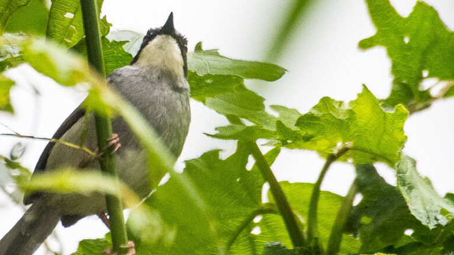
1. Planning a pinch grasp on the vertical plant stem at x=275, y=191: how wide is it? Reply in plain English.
The breadth of the vertical plant stem at x=275, y=191 is about 0.004 m.
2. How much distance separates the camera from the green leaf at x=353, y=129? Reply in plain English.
The distance between the lens and the green leaf at x=353, y=129 is 0.290 m.
